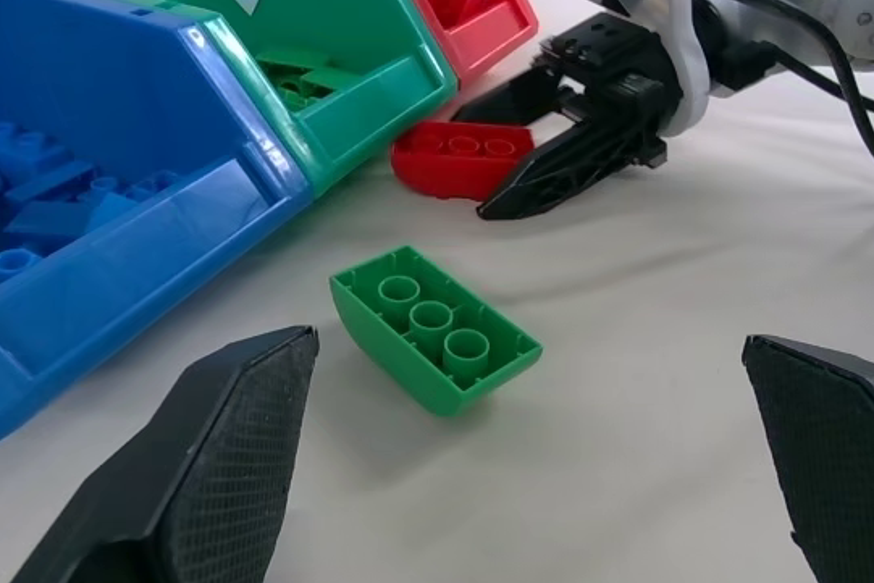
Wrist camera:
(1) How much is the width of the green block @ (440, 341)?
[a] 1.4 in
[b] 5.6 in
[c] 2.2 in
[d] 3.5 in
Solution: a
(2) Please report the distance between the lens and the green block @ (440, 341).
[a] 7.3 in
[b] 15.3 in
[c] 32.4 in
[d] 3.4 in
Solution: a
